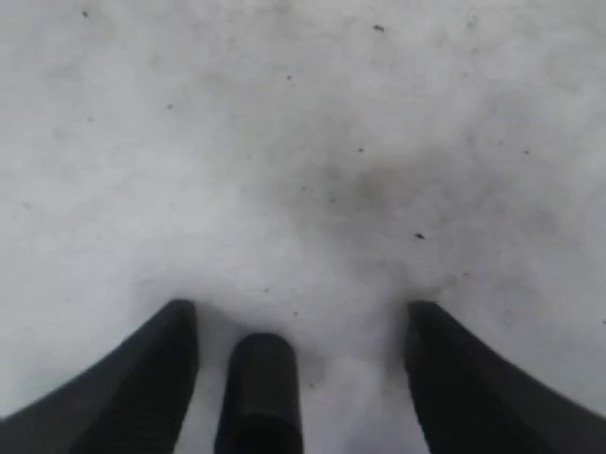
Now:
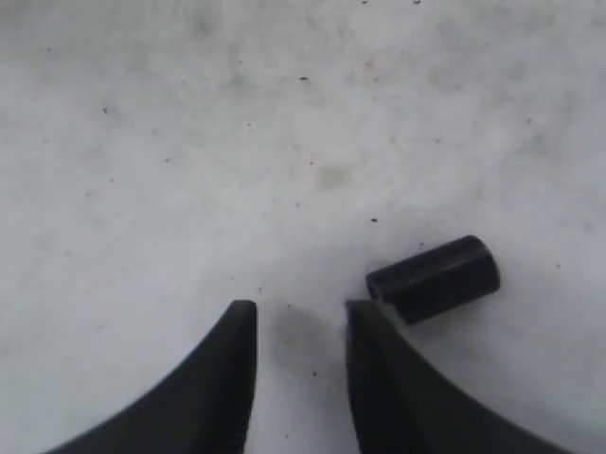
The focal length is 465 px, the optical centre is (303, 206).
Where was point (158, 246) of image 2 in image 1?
[144, 218]
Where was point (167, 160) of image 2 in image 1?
[168, 105]
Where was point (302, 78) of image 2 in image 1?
[376, 27]
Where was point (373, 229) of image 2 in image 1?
[414, 247]
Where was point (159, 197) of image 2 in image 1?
[152, 154]
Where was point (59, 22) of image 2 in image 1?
out of view
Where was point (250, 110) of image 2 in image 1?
[295, 57]
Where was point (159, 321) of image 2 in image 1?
[136, 306]
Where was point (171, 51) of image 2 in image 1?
out of view
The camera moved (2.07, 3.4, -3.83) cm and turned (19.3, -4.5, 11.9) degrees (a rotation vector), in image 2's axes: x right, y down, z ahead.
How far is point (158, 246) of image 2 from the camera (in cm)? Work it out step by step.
Same point in image 1: (144, 218)
Lens distortion: small
Corrected for the turn = (144, 218) rotated by (-19.3, 4.5, -11.9) degrees = (196, 411)
Shift in y = 411 - 246 = 165 px
Pixels from centre = 411 - 206 = 205 px
Depth = (focal length * move down - pixels from centre * move ahead) / shift = (465 * 3.4 - 205 * (-3.83)) / 165 = (1581 - (-785.15)) / 165 = 2366.15 / 165 = 14.3 cm
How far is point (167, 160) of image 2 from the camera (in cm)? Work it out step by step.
Same point in image 1: (168, 105)
Lens distortion: small
Corrected for the turn = (168, 105) rotated by (-19.3, 4.5, -11.9) degrees = (206, 288)
Shift in y = 288 - 160 = 128 px
Pixels from centre = 288 - 206 = 82 px
Depth = (focal length * move down - pixels from centre * move ahead) / shift = (465 * 3.4 - 82 * (-3.83)) / 128 = (1581 - (-314.06)) / 128 = 1895.06 / 128 = 14.8 cm
